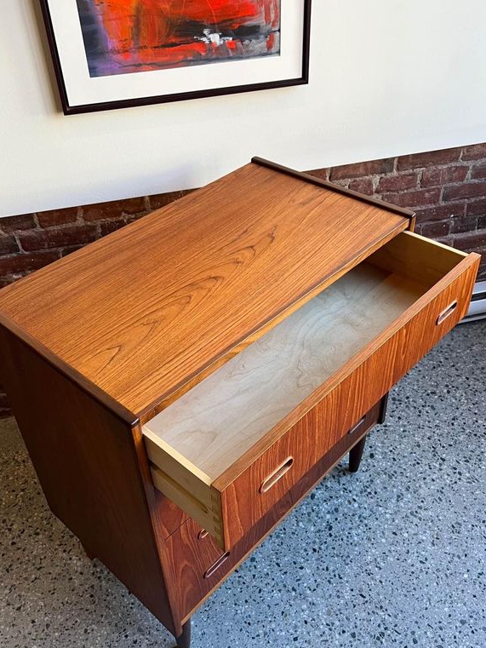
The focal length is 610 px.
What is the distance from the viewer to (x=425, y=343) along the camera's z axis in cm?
114

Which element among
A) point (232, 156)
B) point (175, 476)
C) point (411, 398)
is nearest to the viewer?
point (175, 476)

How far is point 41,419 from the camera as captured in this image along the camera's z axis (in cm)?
109

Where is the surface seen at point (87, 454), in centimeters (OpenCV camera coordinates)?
(-26, 22, 102)

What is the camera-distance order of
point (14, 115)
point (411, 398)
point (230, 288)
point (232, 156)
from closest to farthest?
point (230, 288)
point (14, 115)
point (232, 156)
point (411, 398)

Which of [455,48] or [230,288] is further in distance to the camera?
[455,48]

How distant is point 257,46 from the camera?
4.58 feet

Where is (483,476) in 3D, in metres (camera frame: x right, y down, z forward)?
(0.64, 0.41, 1.65)

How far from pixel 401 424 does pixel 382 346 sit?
0.87 meters

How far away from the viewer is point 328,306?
1.27 meters

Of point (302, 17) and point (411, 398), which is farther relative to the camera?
point (411, 398)

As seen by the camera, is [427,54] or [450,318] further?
[427,54]

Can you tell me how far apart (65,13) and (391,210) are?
0.78 metres

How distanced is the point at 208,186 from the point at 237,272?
33 centimetres

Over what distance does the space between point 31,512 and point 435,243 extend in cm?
119

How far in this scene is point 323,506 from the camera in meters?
1.59

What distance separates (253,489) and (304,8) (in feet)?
3.58

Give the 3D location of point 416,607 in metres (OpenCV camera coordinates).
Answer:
(0.39, 0.64, 1.39)

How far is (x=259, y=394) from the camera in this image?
42.7 inches

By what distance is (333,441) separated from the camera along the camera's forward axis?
1017 mm

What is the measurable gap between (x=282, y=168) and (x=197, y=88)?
268 mm

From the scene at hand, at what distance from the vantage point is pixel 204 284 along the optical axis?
42.4 inches

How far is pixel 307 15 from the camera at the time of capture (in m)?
1.39
